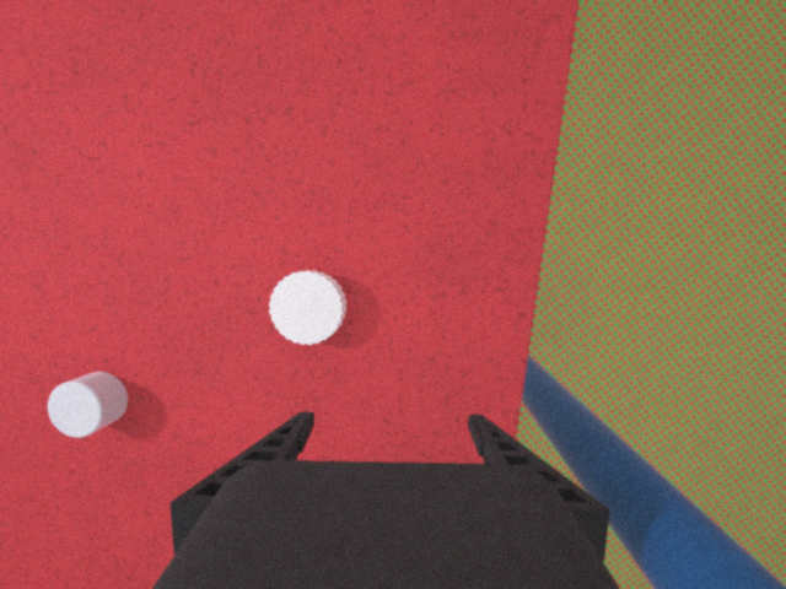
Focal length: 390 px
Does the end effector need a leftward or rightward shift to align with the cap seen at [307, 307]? Looks like left.
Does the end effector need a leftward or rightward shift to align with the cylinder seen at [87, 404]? Looks like left.
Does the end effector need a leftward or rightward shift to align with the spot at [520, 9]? Looks like right.
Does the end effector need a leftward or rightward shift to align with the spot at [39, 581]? Looks like left.
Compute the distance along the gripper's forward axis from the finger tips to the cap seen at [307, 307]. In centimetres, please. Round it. That'd be 10 centimetres.
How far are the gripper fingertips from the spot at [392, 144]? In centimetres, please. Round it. My estimate: 19 centimetres.
